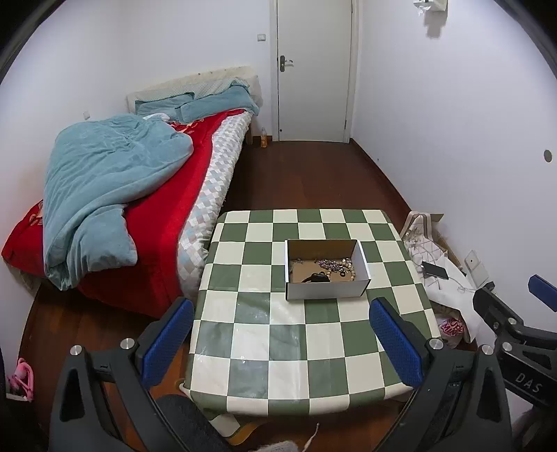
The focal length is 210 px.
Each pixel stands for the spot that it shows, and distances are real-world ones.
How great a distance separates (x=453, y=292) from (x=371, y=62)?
81.63 inches

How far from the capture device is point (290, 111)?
83.26 inches

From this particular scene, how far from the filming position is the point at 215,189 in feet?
2.624

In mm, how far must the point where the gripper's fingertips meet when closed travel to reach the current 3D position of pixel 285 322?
331

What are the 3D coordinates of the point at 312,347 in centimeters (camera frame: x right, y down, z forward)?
(6.4, 22.4, 38.4)

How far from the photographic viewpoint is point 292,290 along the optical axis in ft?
1.428

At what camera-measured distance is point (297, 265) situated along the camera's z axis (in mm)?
532

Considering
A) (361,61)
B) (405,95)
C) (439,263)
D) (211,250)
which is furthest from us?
(361,61)

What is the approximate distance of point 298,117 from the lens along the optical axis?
7.118ft

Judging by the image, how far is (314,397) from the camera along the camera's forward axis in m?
0.307

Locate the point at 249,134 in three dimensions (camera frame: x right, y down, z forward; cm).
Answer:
(-35.1, -116.8, 224.8)

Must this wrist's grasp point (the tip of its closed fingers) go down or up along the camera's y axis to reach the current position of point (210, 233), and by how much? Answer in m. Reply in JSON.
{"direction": "up", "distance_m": 0.042}

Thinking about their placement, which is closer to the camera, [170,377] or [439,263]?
[170,377]

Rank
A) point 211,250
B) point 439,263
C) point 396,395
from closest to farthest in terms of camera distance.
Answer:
point 396,395 < point 211,250 < point 439,263

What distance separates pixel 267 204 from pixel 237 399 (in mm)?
1268

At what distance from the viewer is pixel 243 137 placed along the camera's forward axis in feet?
4.559

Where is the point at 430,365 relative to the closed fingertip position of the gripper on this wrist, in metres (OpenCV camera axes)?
(0.057, 0.015, -0.076)

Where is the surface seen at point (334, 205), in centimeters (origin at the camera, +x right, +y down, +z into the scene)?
(38.0, -21.2, 146.1)

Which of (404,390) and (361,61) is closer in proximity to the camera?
(404,390)

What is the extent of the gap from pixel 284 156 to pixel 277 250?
170.0 centimetres

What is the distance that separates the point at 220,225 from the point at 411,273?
1.902 ft

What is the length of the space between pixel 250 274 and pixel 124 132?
3.855 ft

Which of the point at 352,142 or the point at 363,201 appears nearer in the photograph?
the point at 363,201

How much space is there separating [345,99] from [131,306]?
2.618 m

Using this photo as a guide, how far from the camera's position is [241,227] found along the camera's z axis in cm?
63.5

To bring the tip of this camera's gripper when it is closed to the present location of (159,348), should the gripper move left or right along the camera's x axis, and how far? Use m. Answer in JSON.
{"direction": "left", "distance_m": 0.051}

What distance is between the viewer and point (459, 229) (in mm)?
822
